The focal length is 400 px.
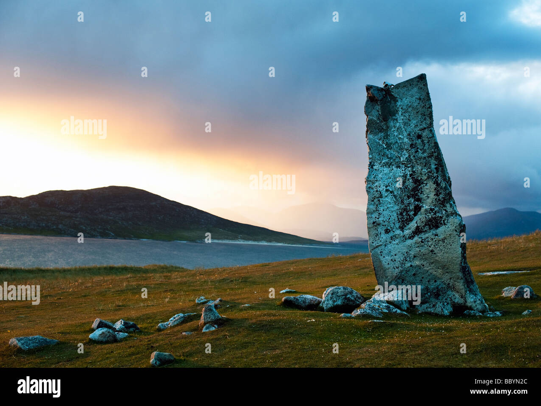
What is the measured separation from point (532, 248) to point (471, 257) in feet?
16.2

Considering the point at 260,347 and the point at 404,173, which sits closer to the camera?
the point at 260,347

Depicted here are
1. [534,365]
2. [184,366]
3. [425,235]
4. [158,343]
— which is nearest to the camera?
[534,365]

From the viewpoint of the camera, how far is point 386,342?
489 inches

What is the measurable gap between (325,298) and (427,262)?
4.89 m

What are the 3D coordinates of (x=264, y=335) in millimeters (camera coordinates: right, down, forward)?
(-201, 4543, 13681)

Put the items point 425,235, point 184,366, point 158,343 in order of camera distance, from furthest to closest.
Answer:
point 425,235
point 158,343
point 184,366

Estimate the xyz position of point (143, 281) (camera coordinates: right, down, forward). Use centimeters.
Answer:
(-1243, 772, 3928)

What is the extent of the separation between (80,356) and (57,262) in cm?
5921

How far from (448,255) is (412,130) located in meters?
6.22

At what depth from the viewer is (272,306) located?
64.9ft

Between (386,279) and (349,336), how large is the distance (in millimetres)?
6327

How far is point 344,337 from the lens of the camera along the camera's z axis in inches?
522

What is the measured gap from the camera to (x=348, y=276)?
33842 mm

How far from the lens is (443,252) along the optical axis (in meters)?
17.7

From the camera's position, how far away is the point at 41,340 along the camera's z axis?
14.5m

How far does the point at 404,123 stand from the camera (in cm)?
1962

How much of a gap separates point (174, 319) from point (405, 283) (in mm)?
10541

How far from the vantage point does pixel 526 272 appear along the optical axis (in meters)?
25.7

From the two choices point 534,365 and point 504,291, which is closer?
point 534,365

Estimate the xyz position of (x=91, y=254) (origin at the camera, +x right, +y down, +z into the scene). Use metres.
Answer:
(-35.58, 10.12, 79.43)

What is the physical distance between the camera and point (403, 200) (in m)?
19.0
